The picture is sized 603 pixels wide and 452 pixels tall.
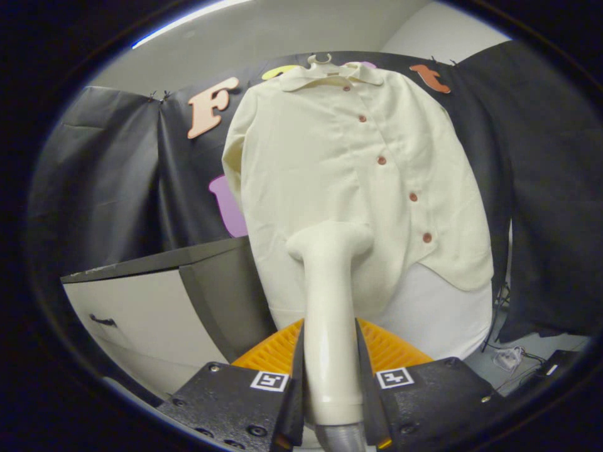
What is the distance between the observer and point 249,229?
0.307 meters

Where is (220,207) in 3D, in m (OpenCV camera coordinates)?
(-0.303, -0.080, 0.727)

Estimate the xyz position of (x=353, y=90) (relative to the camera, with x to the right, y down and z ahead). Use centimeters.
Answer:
(8.9, -31.3, 31.7)

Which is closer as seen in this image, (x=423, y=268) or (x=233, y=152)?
(x=423, y=268)

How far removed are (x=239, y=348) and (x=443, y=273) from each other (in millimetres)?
324

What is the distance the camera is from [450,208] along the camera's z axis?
290 millimetres

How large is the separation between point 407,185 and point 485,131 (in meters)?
0.882

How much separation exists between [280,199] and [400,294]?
249 mm

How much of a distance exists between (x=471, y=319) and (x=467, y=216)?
0.781 feet

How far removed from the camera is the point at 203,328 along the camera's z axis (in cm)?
16.6

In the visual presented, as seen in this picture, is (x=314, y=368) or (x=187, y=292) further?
(x=187, y=292)

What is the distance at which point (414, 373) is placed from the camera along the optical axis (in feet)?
0.174

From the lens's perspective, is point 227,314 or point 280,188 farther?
point 280,188

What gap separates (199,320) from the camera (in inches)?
6.53

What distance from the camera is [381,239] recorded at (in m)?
0.286

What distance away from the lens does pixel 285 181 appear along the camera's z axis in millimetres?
302

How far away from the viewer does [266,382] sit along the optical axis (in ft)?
0.196
